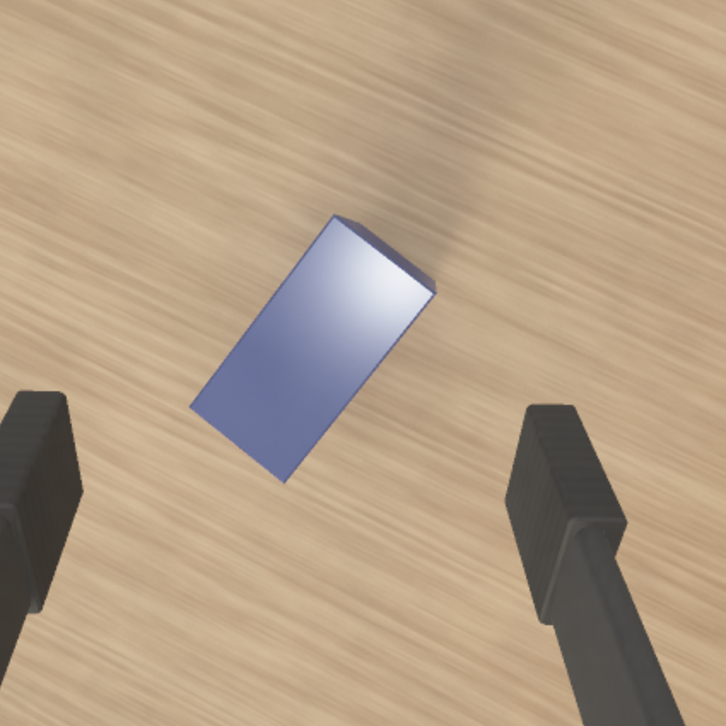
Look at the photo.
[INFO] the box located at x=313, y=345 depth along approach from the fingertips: 2.9 in
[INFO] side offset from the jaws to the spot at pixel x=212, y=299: 1.5 in left
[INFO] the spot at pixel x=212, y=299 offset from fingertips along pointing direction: 6.2 in
